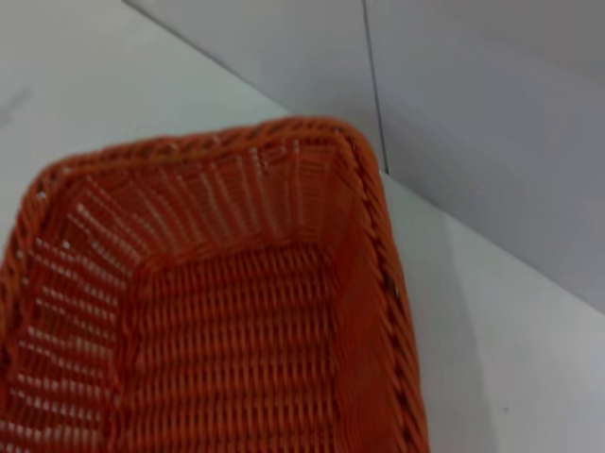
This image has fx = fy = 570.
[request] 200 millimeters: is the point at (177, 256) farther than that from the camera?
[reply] Yes.
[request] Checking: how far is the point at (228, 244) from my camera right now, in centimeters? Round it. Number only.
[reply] 41
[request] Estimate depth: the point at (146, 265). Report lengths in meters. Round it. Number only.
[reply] 0.41
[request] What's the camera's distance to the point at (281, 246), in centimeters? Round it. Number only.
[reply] 41
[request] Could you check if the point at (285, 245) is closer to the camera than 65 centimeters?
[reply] Yes.
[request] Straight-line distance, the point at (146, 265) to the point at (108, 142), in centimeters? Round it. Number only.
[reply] 14
